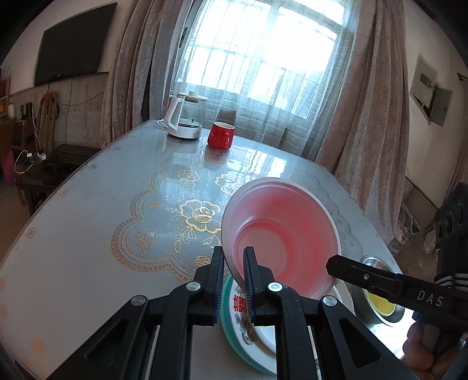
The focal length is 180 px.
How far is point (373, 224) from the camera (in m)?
1.024
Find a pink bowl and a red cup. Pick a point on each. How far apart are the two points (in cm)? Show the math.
Pink bowl: pixel (273, 215), depth ~ 18.3 cm
Red cup: pixel (221, 135), depth ~ 57.5 cm
Gap in the image plane ~ 25.7 cm
Depth gap = 57.5 - 18.3 = 39.2 cm
Straight-line distance = sqrt(gap in the image plane**2 + depth gap**2) = sqrt(25.7**2 + 39.2**2) = 46.9 cm
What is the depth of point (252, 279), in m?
0.084
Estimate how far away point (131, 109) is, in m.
0.843
